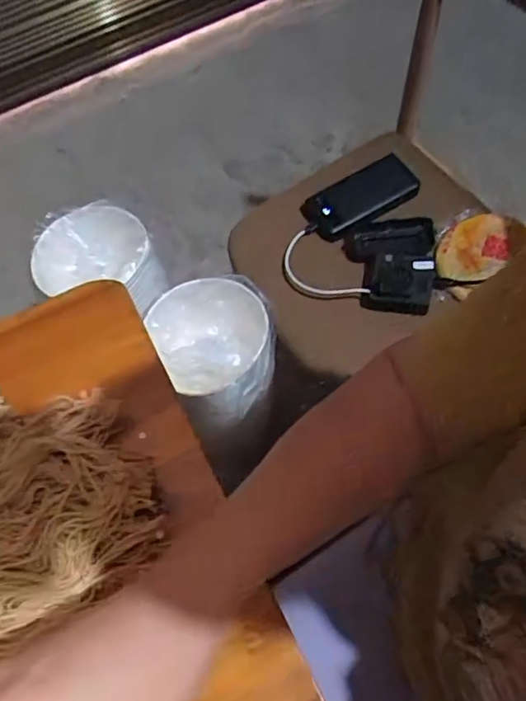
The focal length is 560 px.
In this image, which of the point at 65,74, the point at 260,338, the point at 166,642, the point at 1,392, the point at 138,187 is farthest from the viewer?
the point at 138,187

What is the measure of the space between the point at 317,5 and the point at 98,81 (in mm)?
674

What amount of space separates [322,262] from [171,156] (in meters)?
0.99

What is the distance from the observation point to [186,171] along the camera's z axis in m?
1.70

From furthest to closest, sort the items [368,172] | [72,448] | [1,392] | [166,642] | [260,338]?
[368,172] → [260,338] → [1,392] → [72,448] → [166,642]

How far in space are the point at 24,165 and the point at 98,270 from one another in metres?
0.97

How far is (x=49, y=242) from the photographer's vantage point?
803mm

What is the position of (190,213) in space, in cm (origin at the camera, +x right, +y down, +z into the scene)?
(-23.2, -43.7, 179.7)

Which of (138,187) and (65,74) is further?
(138,187)

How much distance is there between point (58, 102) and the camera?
1502 millimetres

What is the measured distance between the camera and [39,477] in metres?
0.35

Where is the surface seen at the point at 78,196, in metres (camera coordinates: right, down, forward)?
(-0.573, -0.478, 1.753)

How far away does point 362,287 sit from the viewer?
75.6 cm

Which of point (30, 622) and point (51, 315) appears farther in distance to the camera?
point (51, 315)

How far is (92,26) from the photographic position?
1.46 m

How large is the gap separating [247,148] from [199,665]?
1663 millimetres

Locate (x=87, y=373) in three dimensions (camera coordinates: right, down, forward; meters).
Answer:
(-0.127, 0.016, 0.408)

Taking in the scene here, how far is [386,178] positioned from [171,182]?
3.412 feet

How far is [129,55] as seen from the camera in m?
1.51

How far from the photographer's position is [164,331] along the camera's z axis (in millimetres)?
742

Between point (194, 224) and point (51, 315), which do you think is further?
point (194, 224)

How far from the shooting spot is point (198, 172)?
169.1cm

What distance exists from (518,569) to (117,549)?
21.6 centimetres
